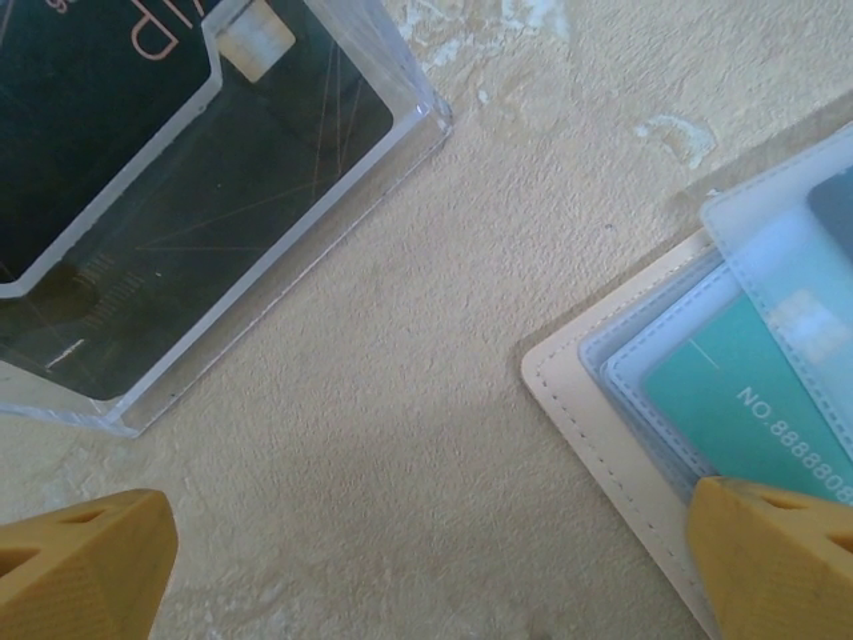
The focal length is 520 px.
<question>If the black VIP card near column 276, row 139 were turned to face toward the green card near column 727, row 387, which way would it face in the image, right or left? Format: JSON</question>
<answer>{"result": "right"}</answer>
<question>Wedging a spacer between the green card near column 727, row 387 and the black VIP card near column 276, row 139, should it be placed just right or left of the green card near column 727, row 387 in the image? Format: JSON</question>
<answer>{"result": "left"}</answer>
